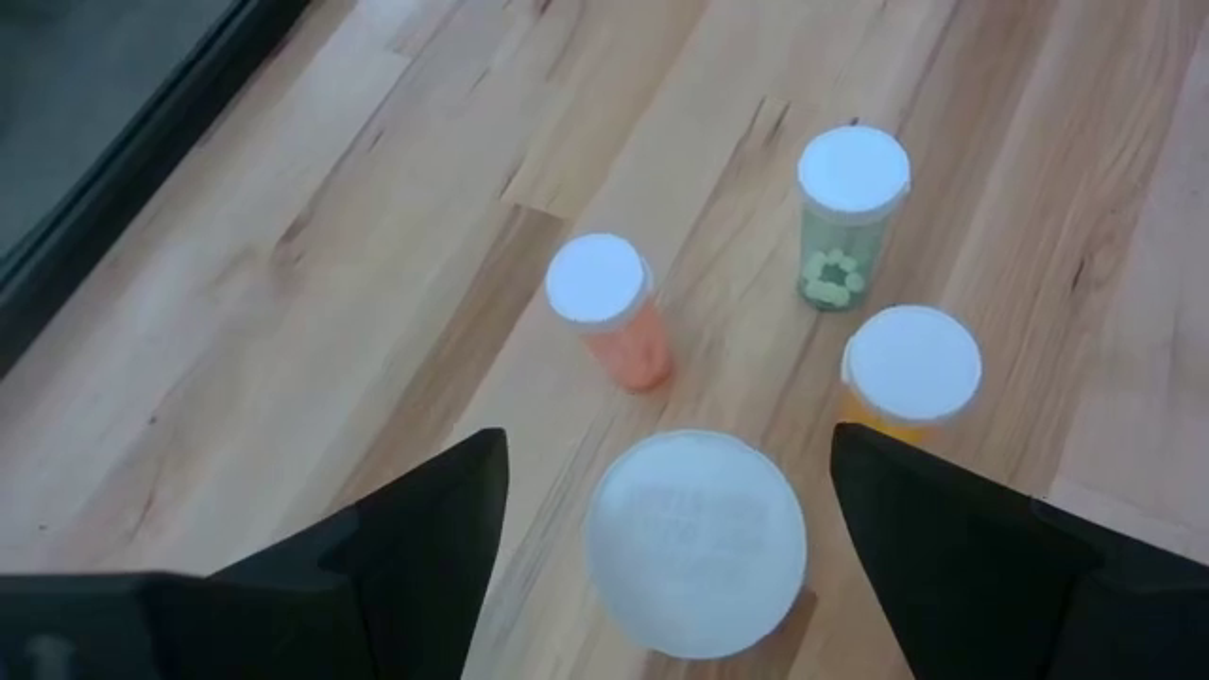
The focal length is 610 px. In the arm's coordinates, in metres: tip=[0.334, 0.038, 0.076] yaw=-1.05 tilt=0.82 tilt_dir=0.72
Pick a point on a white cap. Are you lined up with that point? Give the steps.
White cap: pixel (694, 512)
Going straight down, the gripper lands at: (680, 481)
Offset right in the picture ≈ 0.003 m
Offset up in the picture ≈ -0.006 m
Picture right, in the arm's axes = (cos(yaw), sin(yaw)) = (cos(-1.05), sin(-1.05)) = (0.498, -0.867)
Picture up, in the arm's axes = (-sin(yaw), cos(yaw)) = (0.867, 0.498)
Move = offset right × picture right + offset up × picture up = 0.003 × (0.498, -0.867) + (-0.006) × (0.867, 0.498) = (-0.004, -0.006) m
New position = tip + move = (0.334, 0.038) + (-0.004, -0.006) = (0.330, 0.032) m
Length of the move = √((-0.004)² + (-0.006)²) = 0.007 m
Lined up (within 0.02 m)? 0.007 < 0.02, so yes
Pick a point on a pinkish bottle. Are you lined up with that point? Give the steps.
Pinkish bottle: pixel (597, 274)
Going straight down, the gripper lands at: (680, 481)
Offset right in the picture ≈ -0.018 m
Offset up in the picture ≈ 0.054 m
Picture right, in the arm's axes = (cos(yaw), sin(yaw)) = (cos(-1.05), sin(-1.05)) = (0.498, -0.867)
Picture up, in the arm's axes = (-sin(yaw), cos(yaw)) = (0.867, 0.498)
Move = offset right × picture right + offset up × picture up = -0.018 × (0.498, -0.867) + 0.054 × (0.867, 0.498) = (0.038, 0.042) m
New position = tip + move = (0.334, 0.038) + (0.038, 0.042) = (0.372, 0.080) m
Length of the move = √(0.038² + 0.042²) = 0.057 m
Lined up (within 0.02 m)? 0.057 ≥ 0.02, so no
